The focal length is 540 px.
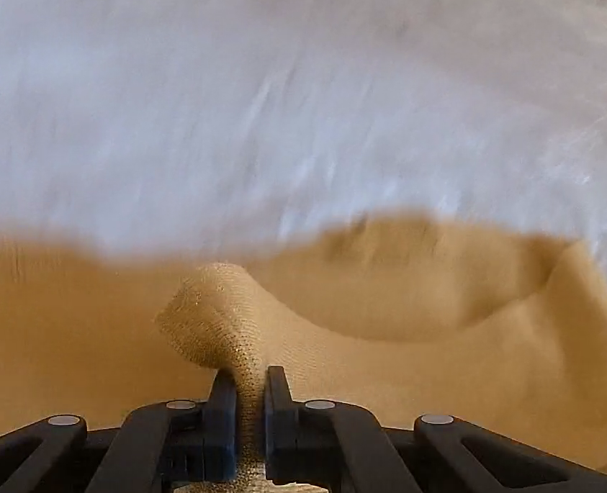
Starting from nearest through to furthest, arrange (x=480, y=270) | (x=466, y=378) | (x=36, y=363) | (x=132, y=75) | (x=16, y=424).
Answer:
(x=16, y=424)
(x=36, y=363)
(x=466, y=378)
(x=480, y=270)
(x=132, y=75)

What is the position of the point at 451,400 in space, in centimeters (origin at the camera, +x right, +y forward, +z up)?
(7.3, 24.7, -7.4)

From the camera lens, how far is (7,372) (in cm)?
22.5

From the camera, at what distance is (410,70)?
0.643m

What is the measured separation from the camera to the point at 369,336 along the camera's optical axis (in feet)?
0.923

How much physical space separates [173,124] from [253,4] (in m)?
0.441

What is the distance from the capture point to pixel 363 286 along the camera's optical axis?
0.313 m

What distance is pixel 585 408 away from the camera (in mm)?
257

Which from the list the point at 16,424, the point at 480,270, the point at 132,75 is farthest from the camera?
the point at 132,75

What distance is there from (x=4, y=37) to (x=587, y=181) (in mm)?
716

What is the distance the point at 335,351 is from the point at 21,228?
8.35 inches

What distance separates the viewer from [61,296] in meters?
0.271

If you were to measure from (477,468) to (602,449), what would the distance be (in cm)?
21.1

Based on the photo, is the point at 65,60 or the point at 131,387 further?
the point at 65,60

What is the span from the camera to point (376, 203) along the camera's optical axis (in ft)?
1.292

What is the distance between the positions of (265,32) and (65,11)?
12.40 inches

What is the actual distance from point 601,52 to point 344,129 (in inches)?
23.27

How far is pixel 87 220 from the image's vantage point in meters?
0.326

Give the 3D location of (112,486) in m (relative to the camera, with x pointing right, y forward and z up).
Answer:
(-0.027, 0.069, -0.035)

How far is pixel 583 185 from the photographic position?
0.472m

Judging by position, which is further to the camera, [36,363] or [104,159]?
[104,159]

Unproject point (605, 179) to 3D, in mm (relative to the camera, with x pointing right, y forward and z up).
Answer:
(312, 488, 70)
